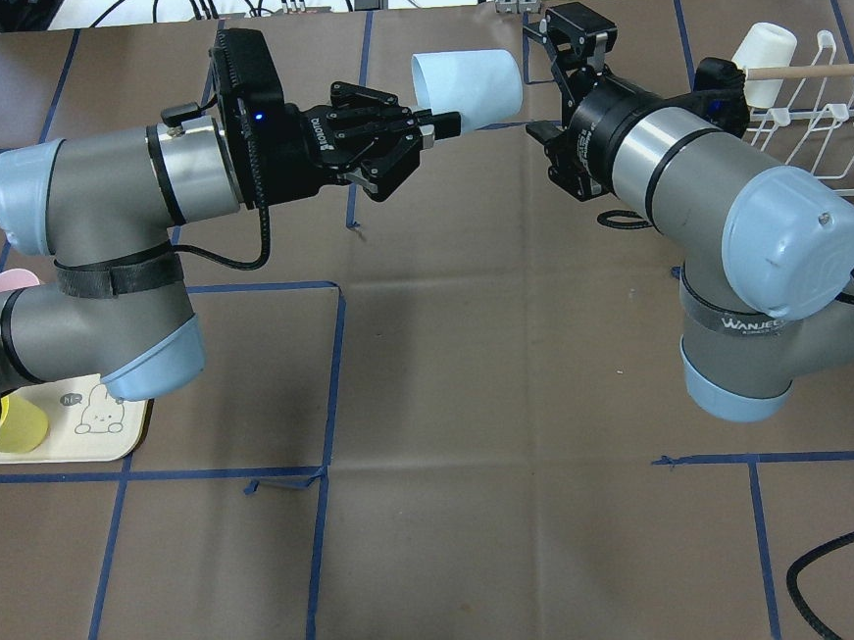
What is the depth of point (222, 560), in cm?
76.3
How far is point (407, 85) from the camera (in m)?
1.029
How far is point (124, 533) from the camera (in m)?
0.778
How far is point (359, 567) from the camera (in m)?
0.750
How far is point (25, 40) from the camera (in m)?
1.112
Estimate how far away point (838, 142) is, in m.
0.935
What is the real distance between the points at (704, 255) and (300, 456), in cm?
58.5
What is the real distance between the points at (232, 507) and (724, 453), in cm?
56.4
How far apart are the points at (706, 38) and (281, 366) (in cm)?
77.0
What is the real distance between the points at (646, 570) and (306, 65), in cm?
85.3
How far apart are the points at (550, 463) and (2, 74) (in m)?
1.056
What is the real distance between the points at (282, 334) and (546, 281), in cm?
34.3
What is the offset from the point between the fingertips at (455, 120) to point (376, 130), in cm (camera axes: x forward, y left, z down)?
-4.4, 5.8, 1.9
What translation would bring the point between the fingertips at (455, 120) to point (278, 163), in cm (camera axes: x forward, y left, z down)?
-7.8, 12.4, 5.1
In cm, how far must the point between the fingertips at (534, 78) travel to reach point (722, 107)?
17.6
